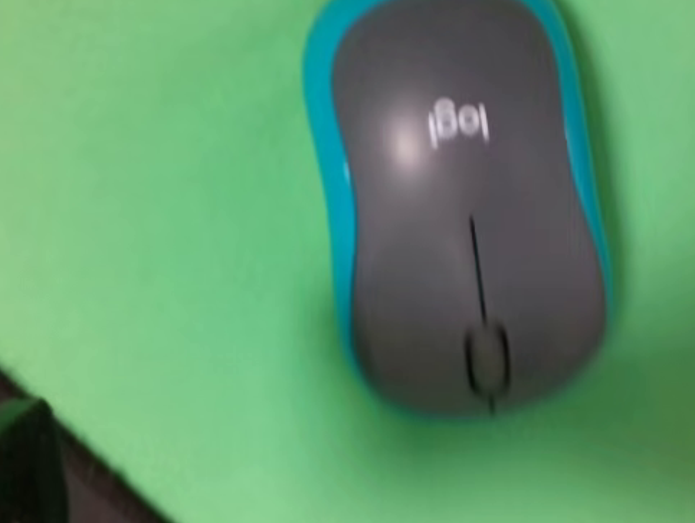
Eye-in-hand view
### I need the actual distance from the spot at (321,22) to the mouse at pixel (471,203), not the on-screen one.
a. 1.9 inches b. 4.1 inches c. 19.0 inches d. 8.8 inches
a.

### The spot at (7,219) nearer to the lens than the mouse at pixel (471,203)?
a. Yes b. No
b.

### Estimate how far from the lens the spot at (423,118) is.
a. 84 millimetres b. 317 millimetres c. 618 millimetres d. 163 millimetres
d.

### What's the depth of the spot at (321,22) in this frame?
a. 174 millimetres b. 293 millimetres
a.

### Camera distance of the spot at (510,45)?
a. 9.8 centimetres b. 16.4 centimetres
b.

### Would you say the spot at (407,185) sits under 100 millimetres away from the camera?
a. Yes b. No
b.

